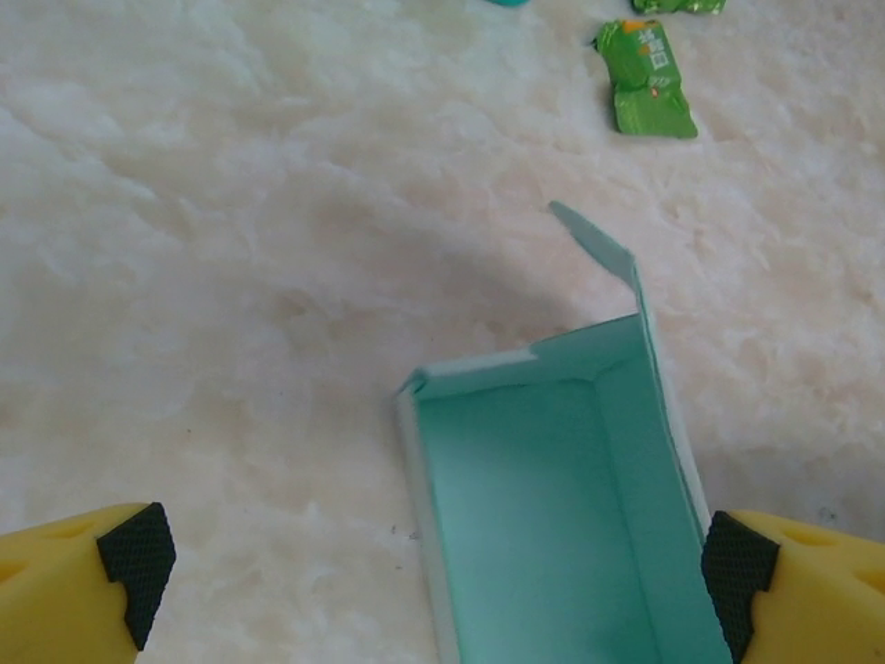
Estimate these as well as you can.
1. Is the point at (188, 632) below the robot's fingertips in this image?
Yes.
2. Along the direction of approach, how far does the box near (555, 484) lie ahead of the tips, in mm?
Roughly 124 mm ahead of the tips.
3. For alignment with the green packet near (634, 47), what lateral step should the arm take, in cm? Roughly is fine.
I'd say 12 cm to the right.
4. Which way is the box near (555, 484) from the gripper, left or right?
Right, judging by the image.
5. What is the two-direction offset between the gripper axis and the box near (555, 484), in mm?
Shift 54 mm to the right and 97 mm down.
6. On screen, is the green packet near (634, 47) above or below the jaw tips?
The green packet near (634, 47) appears above the jaw tips in the image.
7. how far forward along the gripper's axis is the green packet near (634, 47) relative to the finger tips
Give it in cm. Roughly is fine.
30 cm forward.
